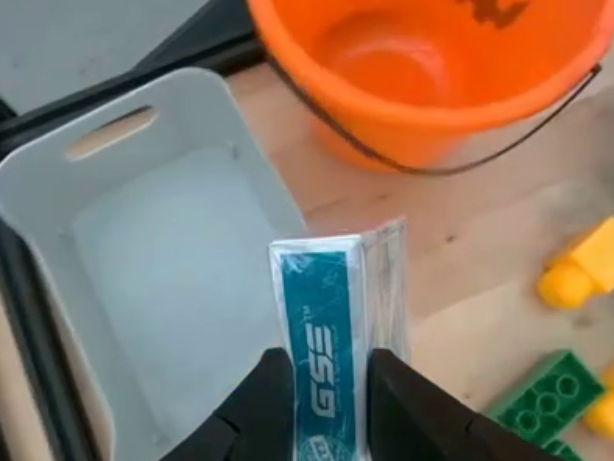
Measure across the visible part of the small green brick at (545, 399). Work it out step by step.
Actual span ≈ 3.4 cm
Endpoints: (526, 379), (568, 423)
Span in pixels = √((568 − 526)² + (423 − 379)²) = 61 px
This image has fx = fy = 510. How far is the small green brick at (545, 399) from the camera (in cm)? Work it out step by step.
Distance from the camera = focal length × actual span ÷ span in pixels = 510 × 3.4 ÷ 61 = 28.4 cm
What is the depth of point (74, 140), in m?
0.284
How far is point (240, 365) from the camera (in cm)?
31.2
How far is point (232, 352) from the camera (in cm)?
31.4
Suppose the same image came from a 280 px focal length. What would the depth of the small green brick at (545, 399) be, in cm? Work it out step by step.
Distance from the camera = focal length × actual span ÷ span in pixels = 280 × 3.4 ÷ 61 = 15.6 cm
